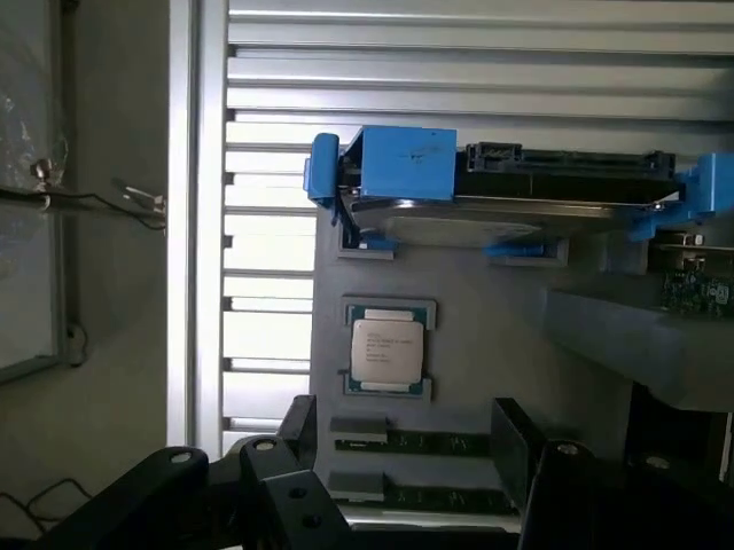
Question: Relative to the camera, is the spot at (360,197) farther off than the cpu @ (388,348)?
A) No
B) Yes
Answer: A

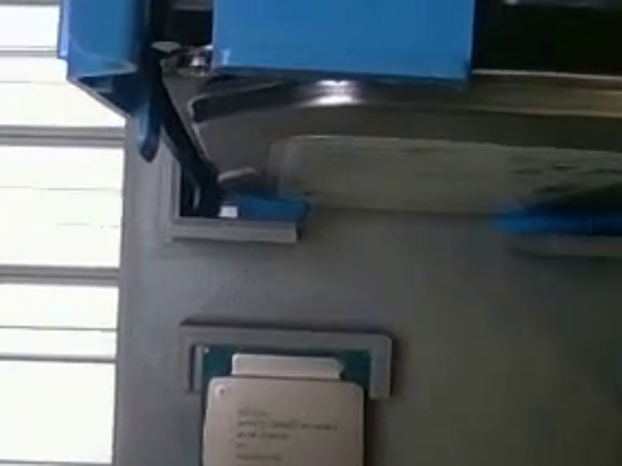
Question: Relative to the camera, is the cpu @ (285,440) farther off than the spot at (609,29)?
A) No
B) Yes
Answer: B

